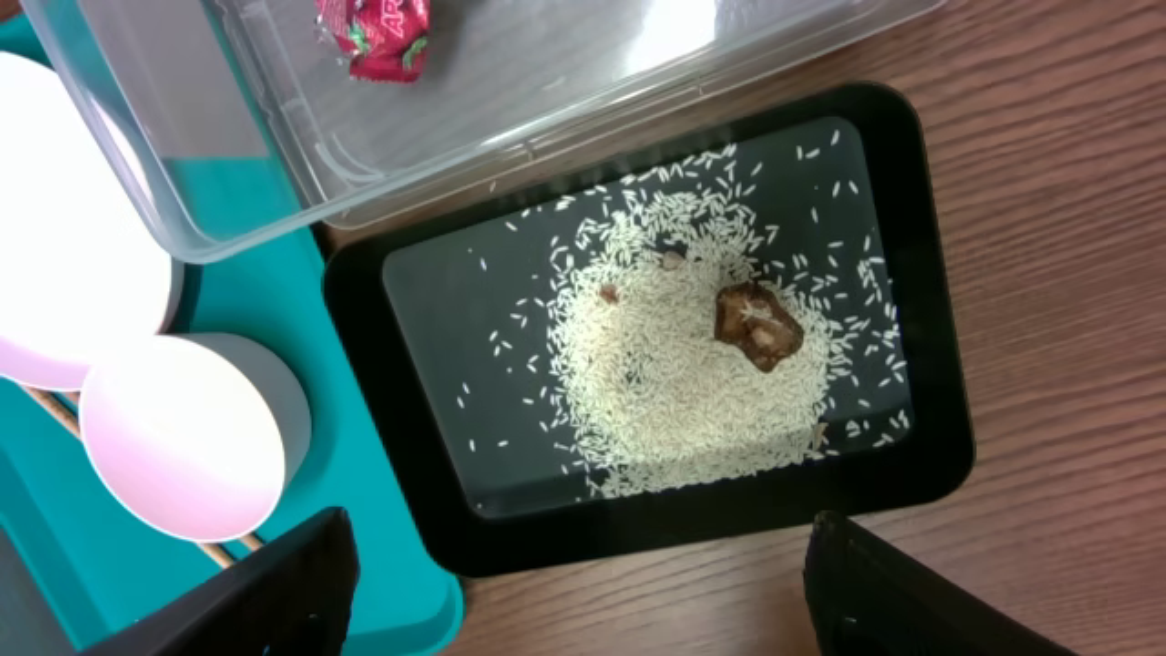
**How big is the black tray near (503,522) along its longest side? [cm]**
About 27.2 centimetres, I think.

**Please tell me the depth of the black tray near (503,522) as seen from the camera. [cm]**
The black tray near (503,522) sits about 34.7 centimetres away.

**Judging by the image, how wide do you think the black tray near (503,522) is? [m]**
0.194 metres wide.

